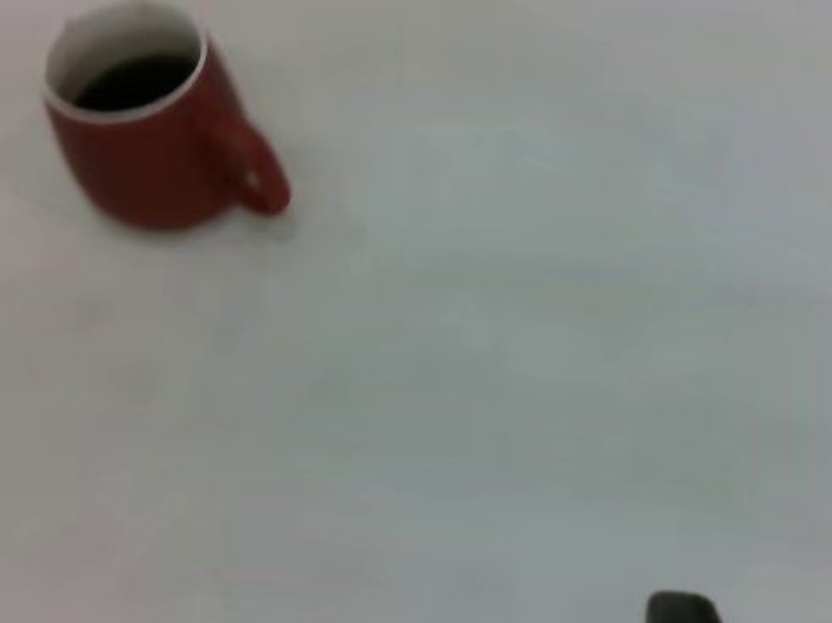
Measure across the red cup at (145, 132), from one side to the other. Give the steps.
Actual span ≈ 9.2 cm
Edge pixels: (75, 172), (232, 85)
Apparent span = √((232 - 75)² + (172 - 85)²) = 179 px
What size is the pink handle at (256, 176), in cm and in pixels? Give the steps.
Actual span ≈ 5.6 cm
Edge pixels: (223, 117), (276, 212)
Apparent span = √((276 - 223)² + (212 - 117)²) = 109 px
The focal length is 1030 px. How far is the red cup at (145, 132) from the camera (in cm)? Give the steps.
Depth = focal length · actual span / apparent span = 1030 · 9.2 / 179 = 52.9 cm
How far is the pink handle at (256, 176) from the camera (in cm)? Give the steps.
Depth = focal length · actual span / apparent span = 1030 · 5.6 / 109 = 52.9 cm
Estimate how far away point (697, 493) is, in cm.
51.0
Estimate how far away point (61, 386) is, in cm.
52.9
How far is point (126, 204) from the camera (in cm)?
54.8
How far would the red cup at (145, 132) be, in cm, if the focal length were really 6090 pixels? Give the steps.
Depth = focal length · actual span / apparent span = 6090 · 9.2 / 179 = 313.0 cm
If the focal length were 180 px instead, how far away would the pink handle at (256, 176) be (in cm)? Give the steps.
Depth = focal length · actual span / apparent span = 180 · 5.6 / 109 = 9.2 cm
